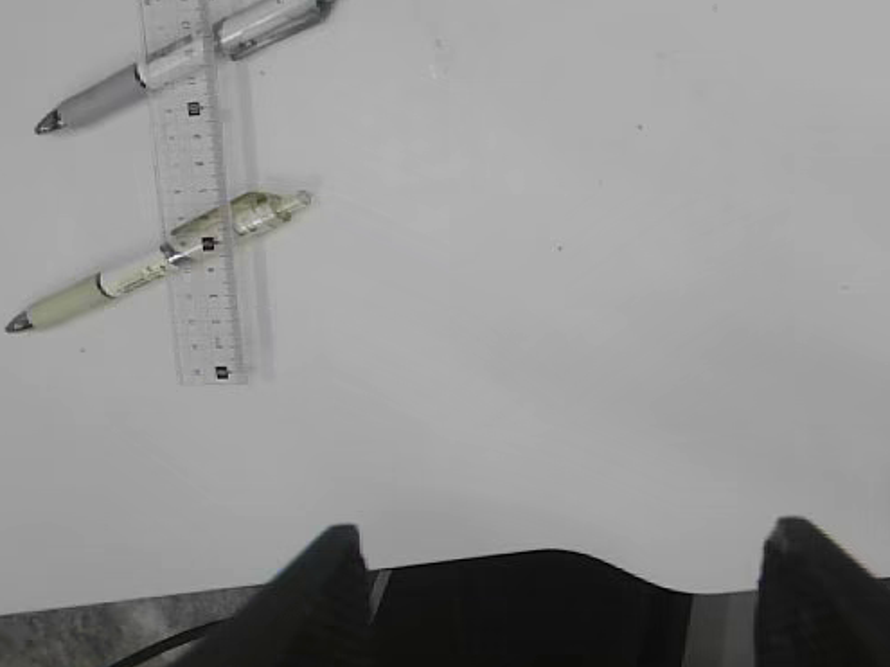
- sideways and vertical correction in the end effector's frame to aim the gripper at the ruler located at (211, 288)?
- To line the gripper up with the ruler located at (211, 288) in its own frame, it should move 131mm to the left and 44mm down.
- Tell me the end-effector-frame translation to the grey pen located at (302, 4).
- That's 88mm to the left, 58mm up and 248mm forward.
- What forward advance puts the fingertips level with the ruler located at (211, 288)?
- 229mm more.
